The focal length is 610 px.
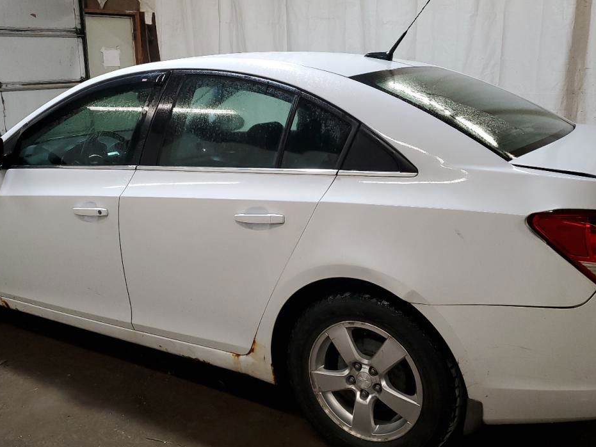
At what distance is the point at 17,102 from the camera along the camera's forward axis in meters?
7.28

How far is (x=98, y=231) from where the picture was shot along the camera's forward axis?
2558 mm

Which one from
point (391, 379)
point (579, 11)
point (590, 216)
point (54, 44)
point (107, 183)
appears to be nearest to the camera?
point (590, 216)

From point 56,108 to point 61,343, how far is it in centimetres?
126

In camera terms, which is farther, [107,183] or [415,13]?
[415,13]

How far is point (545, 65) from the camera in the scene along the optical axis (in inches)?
177

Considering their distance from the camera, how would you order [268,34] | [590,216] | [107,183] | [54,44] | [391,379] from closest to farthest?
[590,216] < [391,379] < [107,183] < [268,34] < [54,44]

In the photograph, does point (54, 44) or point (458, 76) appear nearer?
point (458, 76)

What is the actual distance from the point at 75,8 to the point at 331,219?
6.92 metres

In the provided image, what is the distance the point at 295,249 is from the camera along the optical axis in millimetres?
2086

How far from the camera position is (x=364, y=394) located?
6.95ft

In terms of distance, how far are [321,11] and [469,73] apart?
5.10ft

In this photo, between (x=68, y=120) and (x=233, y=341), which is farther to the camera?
(x=68, y=120)

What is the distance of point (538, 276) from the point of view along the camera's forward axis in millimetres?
1737

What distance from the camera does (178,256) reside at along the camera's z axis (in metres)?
2.35

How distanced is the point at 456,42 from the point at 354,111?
315cm

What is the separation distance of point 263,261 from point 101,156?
1.01 m

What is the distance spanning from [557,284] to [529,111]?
1016mm

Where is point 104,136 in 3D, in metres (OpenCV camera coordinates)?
(-0.87, -0.39, 2.72)

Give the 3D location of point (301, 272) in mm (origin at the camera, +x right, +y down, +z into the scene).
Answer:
(13, 168, 2078)

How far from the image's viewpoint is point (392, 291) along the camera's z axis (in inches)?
75.6

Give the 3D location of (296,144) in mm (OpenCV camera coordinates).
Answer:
(-5, -284, 2180)

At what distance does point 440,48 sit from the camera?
16.2ft
